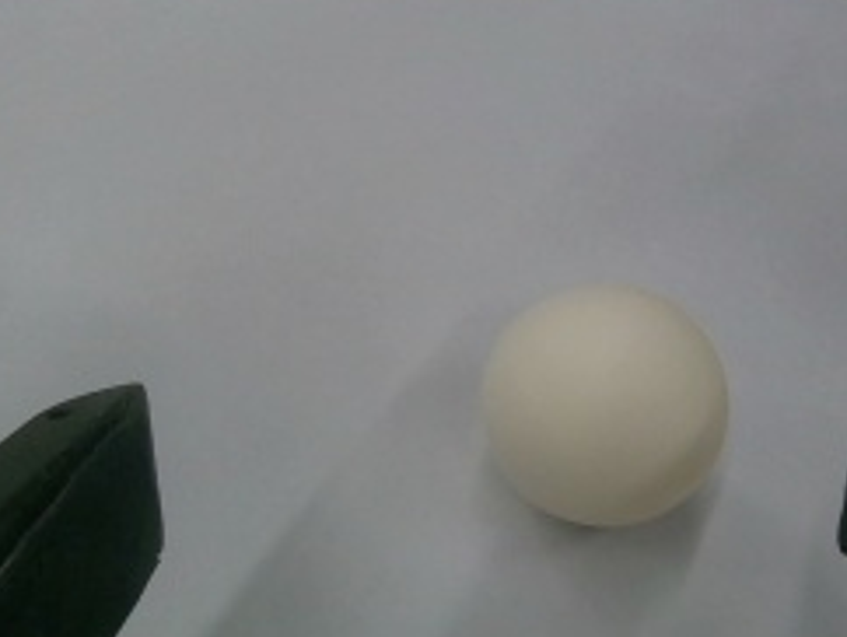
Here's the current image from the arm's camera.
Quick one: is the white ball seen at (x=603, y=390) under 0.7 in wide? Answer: No
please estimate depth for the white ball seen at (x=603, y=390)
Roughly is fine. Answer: Approximately 4 in
